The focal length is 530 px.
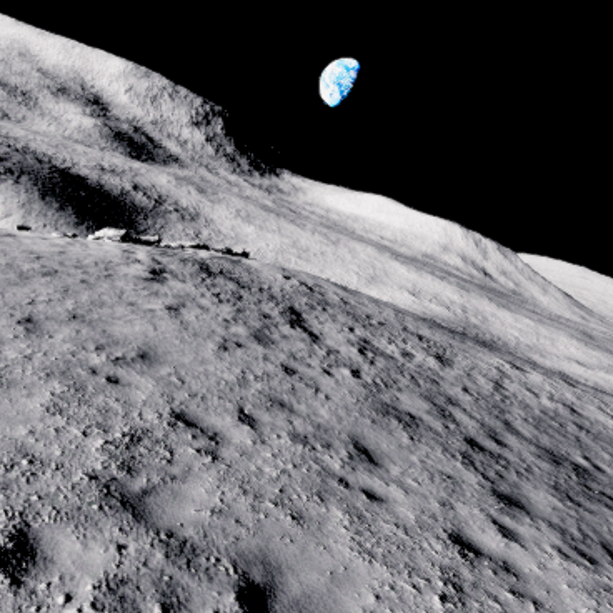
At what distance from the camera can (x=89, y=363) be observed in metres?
8.45

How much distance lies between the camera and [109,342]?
966cm

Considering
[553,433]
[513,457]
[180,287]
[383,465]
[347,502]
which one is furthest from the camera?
[180,287]

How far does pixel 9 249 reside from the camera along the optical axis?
46.2 feet

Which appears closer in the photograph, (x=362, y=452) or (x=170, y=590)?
(x=170, y=590)

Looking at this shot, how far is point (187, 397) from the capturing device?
8304mm

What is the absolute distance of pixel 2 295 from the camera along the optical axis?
1040cm

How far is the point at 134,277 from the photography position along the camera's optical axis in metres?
15.4

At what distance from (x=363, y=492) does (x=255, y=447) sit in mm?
1607

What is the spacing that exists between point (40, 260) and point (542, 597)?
42.9 ft

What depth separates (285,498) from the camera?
6.20 m

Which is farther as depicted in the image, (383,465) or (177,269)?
(177,269)

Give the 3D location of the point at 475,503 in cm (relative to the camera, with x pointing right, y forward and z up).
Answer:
(256, 753, -299)

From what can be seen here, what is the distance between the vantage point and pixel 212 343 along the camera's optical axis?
450 inches

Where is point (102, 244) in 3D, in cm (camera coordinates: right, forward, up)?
(-745, 2112, 217)

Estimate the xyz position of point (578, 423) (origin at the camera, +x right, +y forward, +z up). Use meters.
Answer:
(8.20, 14.93, -3.55)

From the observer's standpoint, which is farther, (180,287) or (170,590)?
(180,287)

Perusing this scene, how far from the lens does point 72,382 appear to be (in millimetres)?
7619

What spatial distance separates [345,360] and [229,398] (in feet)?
17.7

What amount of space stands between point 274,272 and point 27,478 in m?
21.3

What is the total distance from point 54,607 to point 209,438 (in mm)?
3345

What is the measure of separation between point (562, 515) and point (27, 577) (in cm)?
754

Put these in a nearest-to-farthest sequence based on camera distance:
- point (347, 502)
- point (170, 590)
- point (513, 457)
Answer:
point (170, 590)
point (347, 502)
point (513, 457)
